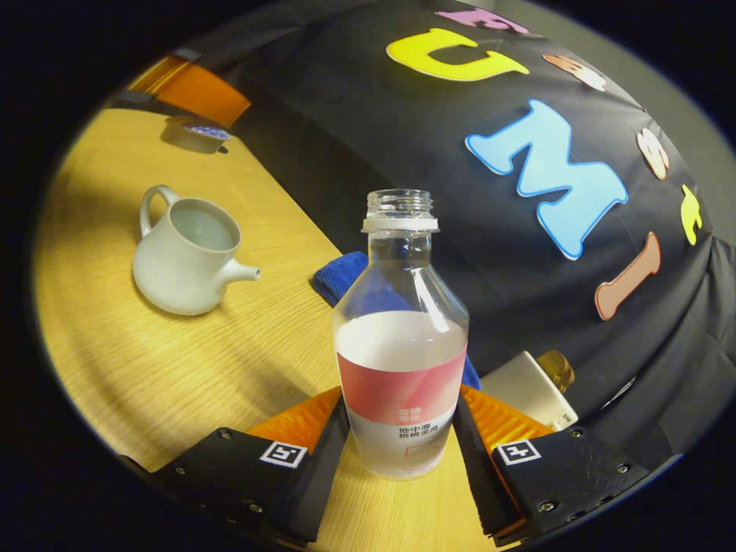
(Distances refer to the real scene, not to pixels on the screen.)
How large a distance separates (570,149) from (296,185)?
1.957 feet

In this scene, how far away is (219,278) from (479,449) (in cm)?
19.5

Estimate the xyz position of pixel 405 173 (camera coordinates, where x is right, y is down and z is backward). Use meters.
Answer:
(0.062, -0.210, -0.402)

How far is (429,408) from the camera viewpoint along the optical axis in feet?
0.30

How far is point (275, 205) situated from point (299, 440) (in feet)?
1.60

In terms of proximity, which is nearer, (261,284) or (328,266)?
(261,284)

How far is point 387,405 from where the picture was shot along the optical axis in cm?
9.1

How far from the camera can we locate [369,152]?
40.6 centimetres

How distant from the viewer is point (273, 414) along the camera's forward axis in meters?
0.15

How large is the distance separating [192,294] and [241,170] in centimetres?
45.3

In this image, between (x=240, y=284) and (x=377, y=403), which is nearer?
(x=377, y=403)

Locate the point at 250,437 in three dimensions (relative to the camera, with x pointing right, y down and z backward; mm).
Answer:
(-52, 73, -70)

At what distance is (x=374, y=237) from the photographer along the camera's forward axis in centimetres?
10.2

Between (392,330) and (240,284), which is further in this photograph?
(240,284)

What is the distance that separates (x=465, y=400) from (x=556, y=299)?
0.45 m

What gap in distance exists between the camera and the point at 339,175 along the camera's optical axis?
0.43 meters

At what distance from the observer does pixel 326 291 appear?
0.33 meters

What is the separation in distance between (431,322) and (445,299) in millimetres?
14

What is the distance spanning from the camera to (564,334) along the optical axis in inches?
16.18

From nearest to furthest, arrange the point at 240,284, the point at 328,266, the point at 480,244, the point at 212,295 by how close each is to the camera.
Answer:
the point at 212,295, the point at 240,284, the point at 328,266, the point at 480,244

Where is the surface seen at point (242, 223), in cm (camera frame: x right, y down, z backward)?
(-19.2, -9.0, -32.8)

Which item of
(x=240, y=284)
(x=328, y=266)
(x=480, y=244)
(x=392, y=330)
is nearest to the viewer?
(x=392, y=330)

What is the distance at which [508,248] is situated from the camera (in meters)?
0.40
